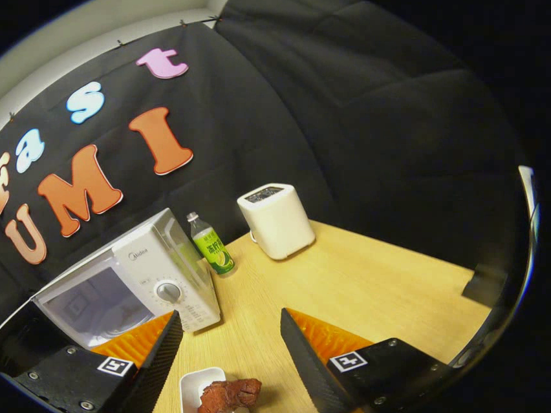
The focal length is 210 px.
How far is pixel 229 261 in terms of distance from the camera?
52.0cm

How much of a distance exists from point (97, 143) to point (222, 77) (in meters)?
0.61

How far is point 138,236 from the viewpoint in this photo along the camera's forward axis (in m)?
0.26

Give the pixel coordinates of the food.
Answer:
[228,397]

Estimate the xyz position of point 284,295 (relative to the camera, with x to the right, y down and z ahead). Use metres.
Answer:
(0.028, 0.207, 0.397)

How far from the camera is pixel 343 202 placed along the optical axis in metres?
0.95

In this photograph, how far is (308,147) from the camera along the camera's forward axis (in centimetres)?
86.8

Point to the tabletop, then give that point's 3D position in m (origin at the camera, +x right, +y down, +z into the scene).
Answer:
(361,287), at (0.169, 0.163, 0.338)

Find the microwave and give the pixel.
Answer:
(128, 287)

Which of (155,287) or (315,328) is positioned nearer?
(315,328)

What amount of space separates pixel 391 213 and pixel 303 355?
83.4 centimetres

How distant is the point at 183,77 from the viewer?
67.1cm

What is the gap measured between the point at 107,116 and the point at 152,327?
0.90 metres

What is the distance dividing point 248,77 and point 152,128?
19.16 inches

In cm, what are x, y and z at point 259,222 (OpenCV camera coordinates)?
(-3.6, 4.0, 46.9)

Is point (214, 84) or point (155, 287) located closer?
point (155, 287)

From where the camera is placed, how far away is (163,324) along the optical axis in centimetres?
10.1

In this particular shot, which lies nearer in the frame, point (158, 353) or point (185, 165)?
point (158, 353)

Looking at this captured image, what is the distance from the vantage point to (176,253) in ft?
1.08

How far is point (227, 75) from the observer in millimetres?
724
